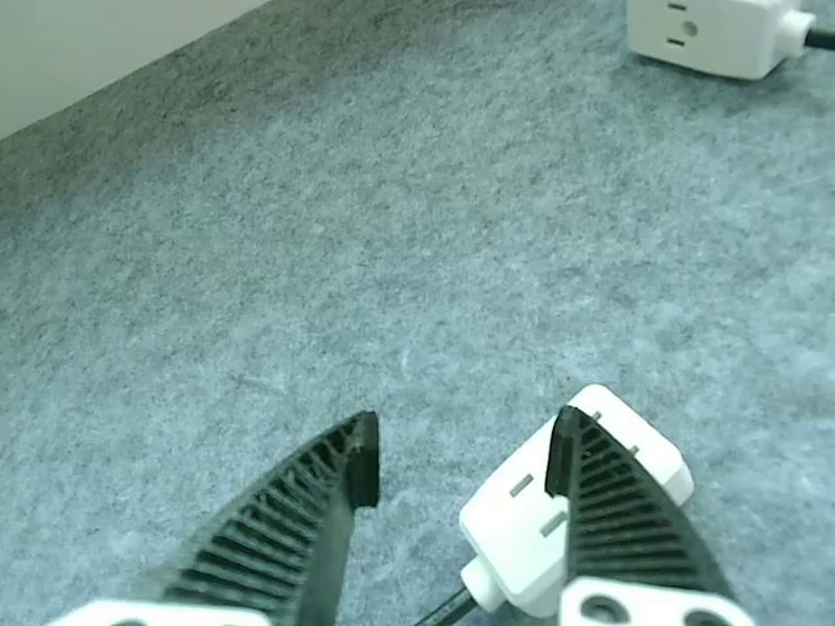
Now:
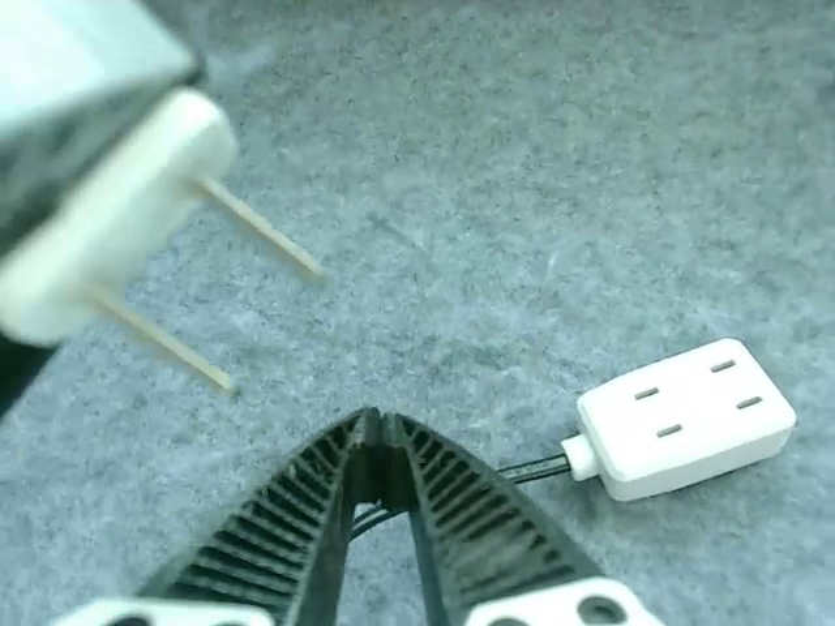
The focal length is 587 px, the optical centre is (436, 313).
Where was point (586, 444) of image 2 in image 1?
[482, 568]
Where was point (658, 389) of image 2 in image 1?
[531, 475]
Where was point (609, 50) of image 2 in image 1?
[409, 116]
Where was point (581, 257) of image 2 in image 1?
[436, 341]
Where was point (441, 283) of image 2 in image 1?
[311, 423]
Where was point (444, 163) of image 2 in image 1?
[286, 292]
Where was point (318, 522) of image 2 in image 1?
on the gripper
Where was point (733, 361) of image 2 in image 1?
[599, 412]
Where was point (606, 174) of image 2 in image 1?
[437, 242]
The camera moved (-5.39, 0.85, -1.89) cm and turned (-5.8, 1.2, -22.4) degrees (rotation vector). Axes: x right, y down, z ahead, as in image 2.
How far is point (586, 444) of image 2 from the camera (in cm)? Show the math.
Same point in image 1: (482, 568)
Lens distortion: small
Without the rotation = (482, 568) rotated by (5.8, -1.2, 22.4) degrees = (383, 498)
Parallax in x = 383 - 586 = -203 px
Pixels from centre = 383 - 436 = -53 px
Depth = (focal length * move right - pixels from centre * move ahead) / parallax = (587 * (-5.39) - (-53) * (-1.89)) / (-203) = (-3163.93 - 100.17) / (-203) = -3264.1 / (-203) = 16.1 cm
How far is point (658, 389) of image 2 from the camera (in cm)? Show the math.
Same point in image 1: (531, 475)
Lens distortion: small
Without the rotation = (531, 475) rotated by (5.8, -1.2, 22.4) degrees = (461, 435)
Parallax in x = 461 - 658 = -197 px
Pixels from centre = 461 - 436 = 25 px
Depth = (focal length * move right - pixels from centre * move ahead) / parallax = (587 * (-5.39) - 25 * (-1.89)) / (-197) = (-3163.93 - (-47.25)) / (-197) = -3116.68 / (-197) = 15.8 cm
